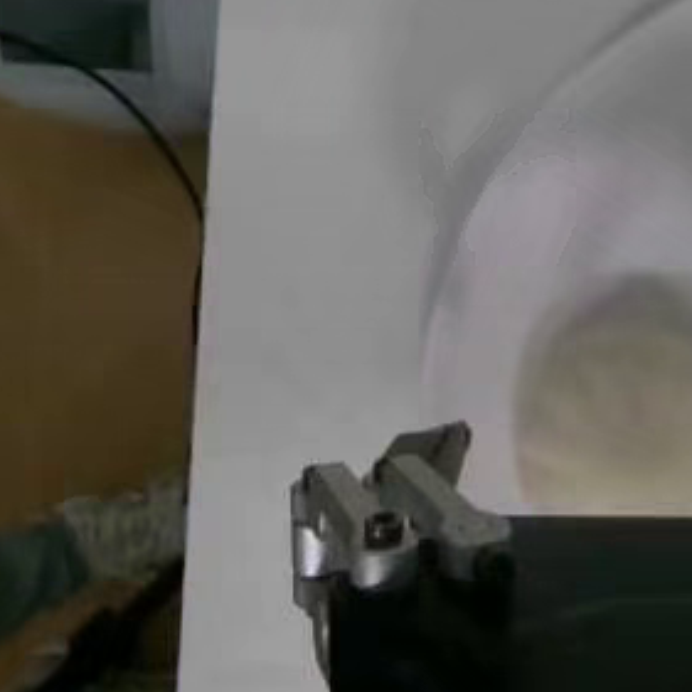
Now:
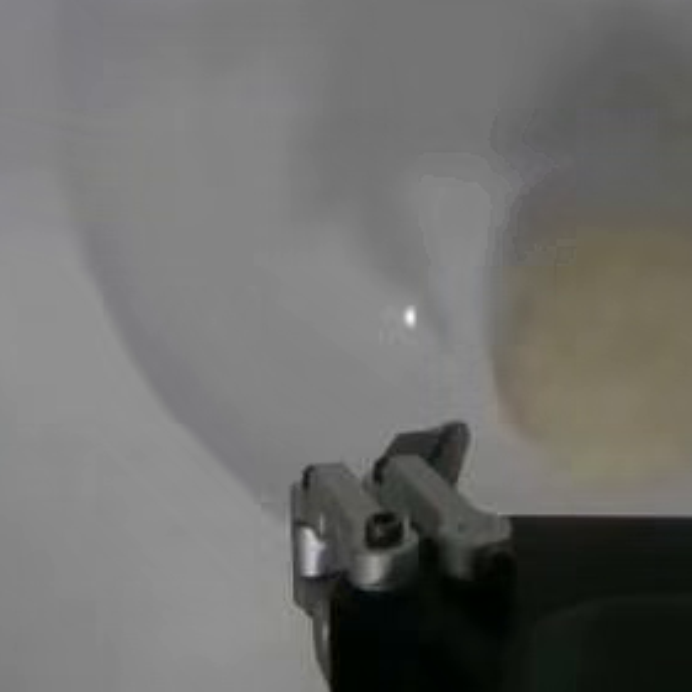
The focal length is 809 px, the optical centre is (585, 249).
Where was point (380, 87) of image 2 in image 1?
[675, 388]
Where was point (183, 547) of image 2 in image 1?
out of view
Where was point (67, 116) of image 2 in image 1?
[419, 393]
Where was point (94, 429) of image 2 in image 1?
hidden
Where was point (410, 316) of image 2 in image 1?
hidden
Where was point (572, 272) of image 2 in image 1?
out of view
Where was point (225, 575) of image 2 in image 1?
out of view
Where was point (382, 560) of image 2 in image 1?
on the gripper
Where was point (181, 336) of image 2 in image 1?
hidden
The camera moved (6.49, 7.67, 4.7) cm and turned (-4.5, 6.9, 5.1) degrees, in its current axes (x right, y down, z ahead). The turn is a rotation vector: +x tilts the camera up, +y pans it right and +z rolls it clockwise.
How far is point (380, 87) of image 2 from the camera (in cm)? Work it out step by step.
Same point in image 1: (675, 388)
Lens distortion: small
Corrected for the turn = (675, 388) rotated by (4.5, -6.9, -5.1) degrees = (586, 319)
Shift in y = 319 − 87 = 232 px
Pixels from centre = 319 − 249 = 70 px
Depth = (focal length × move down − pixels from centre × move ahead) ÷ shift = (809 × 7.67 − 70 × 4.7) ÷ 232 = (6205.03 − 329) ÷ 232 = 5876.03 ÷ 232 = 25.3 cm
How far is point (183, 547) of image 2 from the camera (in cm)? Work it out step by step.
Same point in image 1: out of view, so can't triangulate
Depth ≈ 26.6 cm
